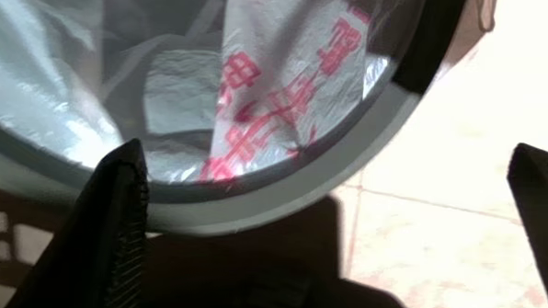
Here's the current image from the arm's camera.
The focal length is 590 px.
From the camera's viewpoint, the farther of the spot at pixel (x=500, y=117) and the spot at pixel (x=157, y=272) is the spot at pixel (x=157, y=272).
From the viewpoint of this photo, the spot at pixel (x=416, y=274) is 58.5 centimetres away.
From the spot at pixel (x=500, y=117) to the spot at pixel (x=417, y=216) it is 12.4 centimetres.
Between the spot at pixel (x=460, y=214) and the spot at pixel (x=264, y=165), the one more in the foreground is the spot at pixel (x=264, y=165).
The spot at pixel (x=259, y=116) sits 23.8 centimetres from the camera.
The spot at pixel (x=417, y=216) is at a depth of 54.8 centimetres.
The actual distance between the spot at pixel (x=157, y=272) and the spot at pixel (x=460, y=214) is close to 34.4 centimetres.
